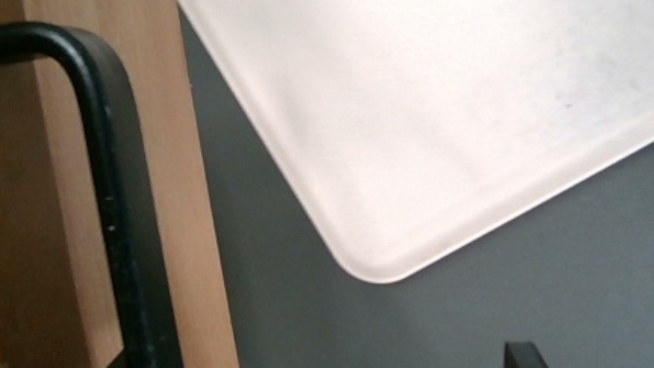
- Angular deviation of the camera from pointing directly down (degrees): 18°
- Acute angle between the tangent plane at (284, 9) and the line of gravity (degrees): 89°
